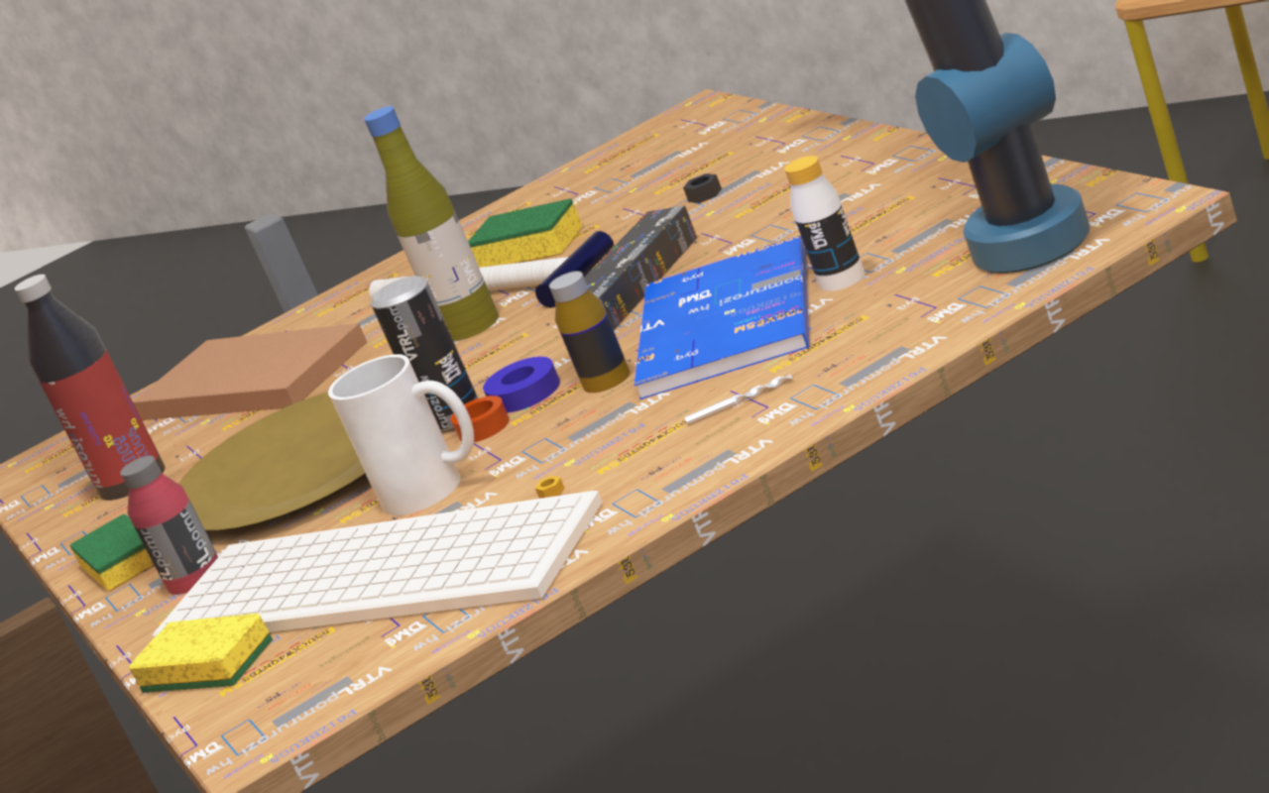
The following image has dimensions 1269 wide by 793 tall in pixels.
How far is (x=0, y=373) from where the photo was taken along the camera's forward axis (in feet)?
18.143

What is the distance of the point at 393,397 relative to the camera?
1805 mm

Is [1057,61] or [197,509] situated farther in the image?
[1057,61]

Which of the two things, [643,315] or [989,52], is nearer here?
[989,52]

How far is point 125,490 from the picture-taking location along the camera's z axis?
210.6 cm

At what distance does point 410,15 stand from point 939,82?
142.09 inches

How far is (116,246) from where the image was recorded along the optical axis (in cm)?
620.1

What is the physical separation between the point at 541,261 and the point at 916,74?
2555 mm

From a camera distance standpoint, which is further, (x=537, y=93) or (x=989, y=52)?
(x=537, y=93)

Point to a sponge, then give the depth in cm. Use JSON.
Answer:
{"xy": [200, 653], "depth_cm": 168.8}

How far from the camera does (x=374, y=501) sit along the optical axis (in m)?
1.892

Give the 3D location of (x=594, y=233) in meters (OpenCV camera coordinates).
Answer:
(-0.040, -0.162, 2.212)

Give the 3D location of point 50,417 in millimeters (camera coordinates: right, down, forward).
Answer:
(-1334, 49, 5085)

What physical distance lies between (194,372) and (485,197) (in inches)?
123.11

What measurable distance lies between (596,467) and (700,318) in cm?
22.0

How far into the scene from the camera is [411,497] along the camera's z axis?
183.6 cm

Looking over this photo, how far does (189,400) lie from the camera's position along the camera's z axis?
2.229m

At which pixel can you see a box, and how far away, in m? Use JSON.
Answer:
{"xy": [640, 260], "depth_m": 2.085}

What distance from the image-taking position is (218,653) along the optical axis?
5.502 ft
